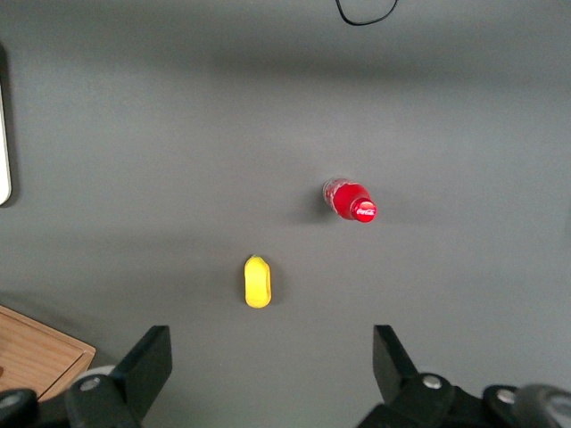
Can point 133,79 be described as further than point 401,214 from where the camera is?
No

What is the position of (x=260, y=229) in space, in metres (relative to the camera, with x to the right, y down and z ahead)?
(-0.052, 0.031, 0.600)

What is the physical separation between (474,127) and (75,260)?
2.299 ft

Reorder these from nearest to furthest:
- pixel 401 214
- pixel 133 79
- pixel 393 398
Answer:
pixel 393 398 < pixel 133 79 < pixel 401 214

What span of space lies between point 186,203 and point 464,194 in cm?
46.9

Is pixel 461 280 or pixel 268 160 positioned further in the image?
pixel 461 280

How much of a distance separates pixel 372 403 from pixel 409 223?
38.0 centimetres

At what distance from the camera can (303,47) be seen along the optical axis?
55.3cm

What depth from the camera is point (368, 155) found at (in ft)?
1.928

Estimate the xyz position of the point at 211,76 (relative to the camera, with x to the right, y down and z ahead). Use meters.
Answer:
(-0.124, -0.211, 0.552)

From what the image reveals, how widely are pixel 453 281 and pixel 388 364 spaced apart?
1.919ft

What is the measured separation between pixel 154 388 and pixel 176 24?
546 millimetres

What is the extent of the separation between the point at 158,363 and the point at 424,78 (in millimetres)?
580

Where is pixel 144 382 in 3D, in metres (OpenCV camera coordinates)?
(-0.048, 0.057, 0.118)

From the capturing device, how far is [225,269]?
2.005ft

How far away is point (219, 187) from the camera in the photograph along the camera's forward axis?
58.4 centimetres

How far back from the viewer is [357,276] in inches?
24.66

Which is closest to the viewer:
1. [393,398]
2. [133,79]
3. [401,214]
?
[393,398]

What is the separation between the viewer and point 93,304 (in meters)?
0.614

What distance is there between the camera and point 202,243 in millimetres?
600

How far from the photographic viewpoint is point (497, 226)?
624 mm

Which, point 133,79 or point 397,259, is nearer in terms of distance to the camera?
point 133,79

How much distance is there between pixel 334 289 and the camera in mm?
628
